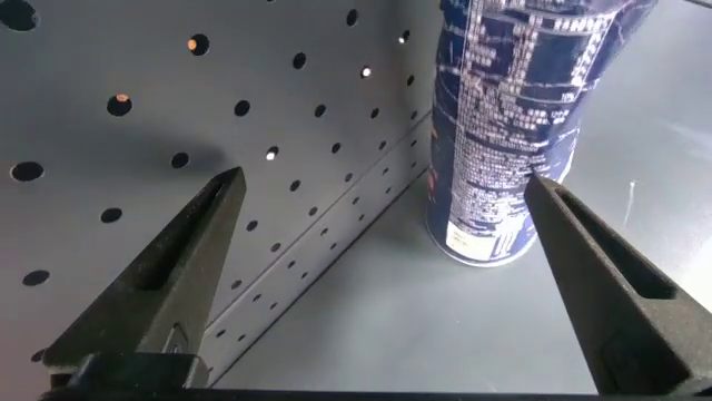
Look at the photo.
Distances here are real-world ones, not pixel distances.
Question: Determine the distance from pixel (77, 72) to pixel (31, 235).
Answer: About 4.4 cm.

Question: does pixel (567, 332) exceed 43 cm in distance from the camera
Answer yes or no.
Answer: No.

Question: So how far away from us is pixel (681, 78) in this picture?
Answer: About 26.6 cm.

